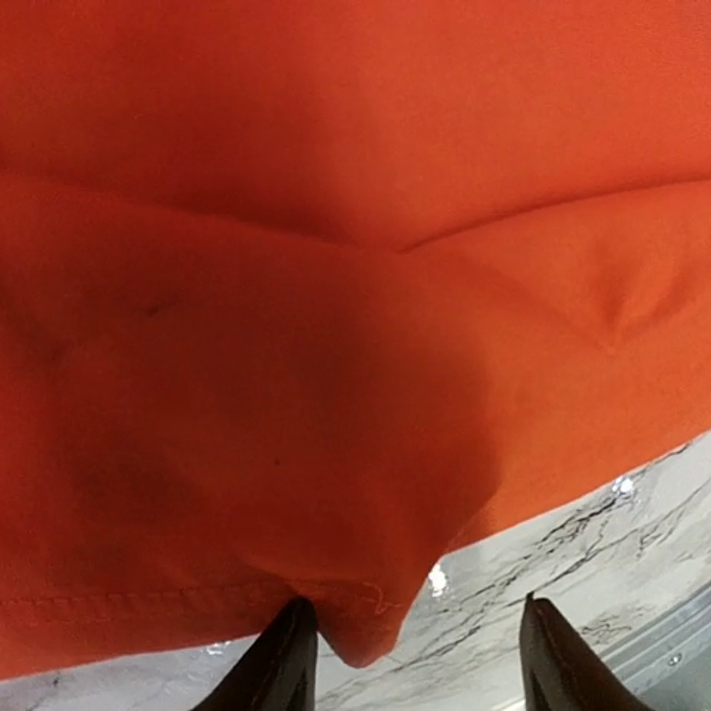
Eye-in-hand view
1. How far away from the fingertips is the orange cloth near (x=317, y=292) in centimetres?
About 6.9 cm straight-line.
